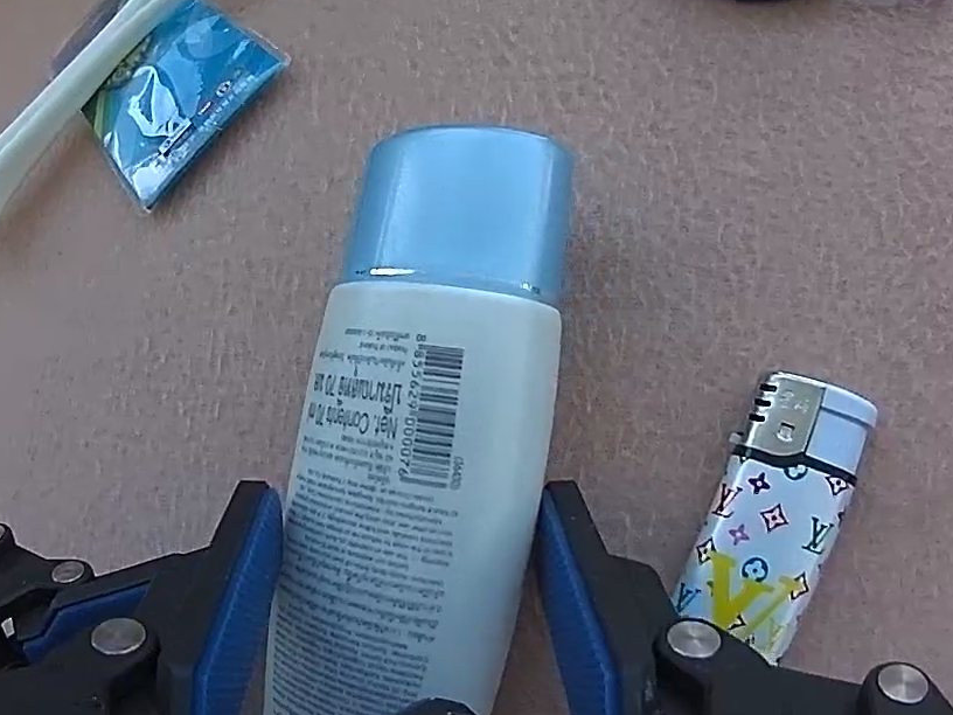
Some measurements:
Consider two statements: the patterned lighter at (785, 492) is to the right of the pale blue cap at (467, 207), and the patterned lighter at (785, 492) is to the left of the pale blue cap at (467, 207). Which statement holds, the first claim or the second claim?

the first claim

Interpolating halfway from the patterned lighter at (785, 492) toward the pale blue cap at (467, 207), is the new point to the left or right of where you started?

left

